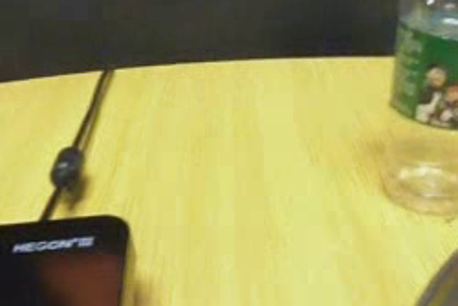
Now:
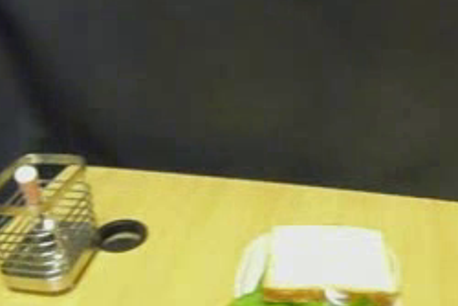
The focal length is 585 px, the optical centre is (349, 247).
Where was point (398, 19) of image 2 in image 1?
out of view
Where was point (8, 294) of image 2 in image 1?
out of view
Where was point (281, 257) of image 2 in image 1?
out of view
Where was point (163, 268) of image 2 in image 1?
out of view
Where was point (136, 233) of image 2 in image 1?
out of view
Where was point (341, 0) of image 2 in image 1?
out of view
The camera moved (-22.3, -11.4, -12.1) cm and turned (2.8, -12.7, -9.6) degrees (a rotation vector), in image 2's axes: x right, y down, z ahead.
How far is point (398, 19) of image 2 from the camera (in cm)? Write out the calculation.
In image 1: out of view, so can't triangulate
Depth by eye ≈ 58.3 cm
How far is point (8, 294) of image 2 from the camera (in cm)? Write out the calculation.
In image 1: out of view, so can't triangulate
Depth by eye ≈ 47.6 cm
